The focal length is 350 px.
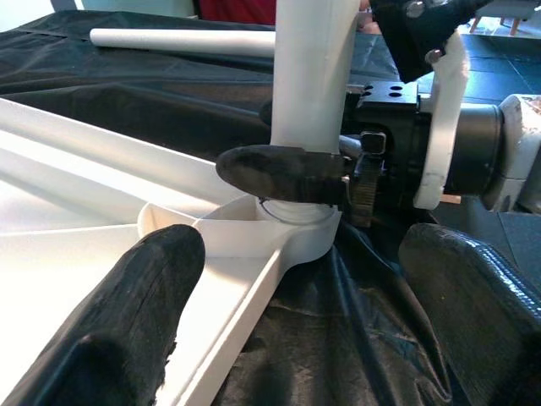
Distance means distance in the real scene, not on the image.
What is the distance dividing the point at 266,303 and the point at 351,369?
5.3 cm

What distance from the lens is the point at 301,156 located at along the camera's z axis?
16.3cm

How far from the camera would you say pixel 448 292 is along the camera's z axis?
7.9cm

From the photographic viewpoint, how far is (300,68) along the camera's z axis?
152 millimetres

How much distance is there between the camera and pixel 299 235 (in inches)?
7.51

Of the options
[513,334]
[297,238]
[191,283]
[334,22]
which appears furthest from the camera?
[297,238]

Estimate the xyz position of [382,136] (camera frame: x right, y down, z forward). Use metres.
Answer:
(0.050, -0.030, 0.158)

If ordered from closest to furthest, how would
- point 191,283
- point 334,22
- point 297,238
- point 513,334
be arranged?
1. point 513,334
2. point 191,283
3. point 334,22
4. point 297,238

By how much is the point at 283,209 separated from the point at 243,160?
35 mm

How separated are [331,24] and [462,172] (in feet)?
0.29

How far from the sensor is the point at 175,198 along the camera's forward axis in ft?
0.82

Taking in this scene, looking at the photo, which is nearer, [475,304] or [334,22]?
[475,304]

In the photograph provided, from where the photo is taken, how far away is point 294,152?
0.539 feet

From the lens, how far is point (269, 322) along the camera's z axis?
0.593 ft

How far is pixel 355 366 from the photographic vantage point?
160 mm

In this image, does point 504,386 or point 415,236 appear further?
point 415,236

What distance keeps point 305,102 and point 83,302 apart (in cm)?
12.4

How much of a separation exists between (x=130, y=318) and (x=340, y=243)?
0.582 feet

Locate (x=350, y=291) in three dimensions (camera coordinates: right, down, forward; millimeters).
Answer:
(43, 51, 195)

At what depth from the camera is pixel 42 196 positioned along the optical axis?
0.27 m

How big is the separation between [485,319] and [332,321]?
12.0cm

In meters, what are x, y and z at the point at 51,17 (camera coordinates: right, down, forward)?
(-0.471, -0.389, 0.716)

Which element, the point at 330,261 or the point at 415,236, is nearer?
the point at 415,236
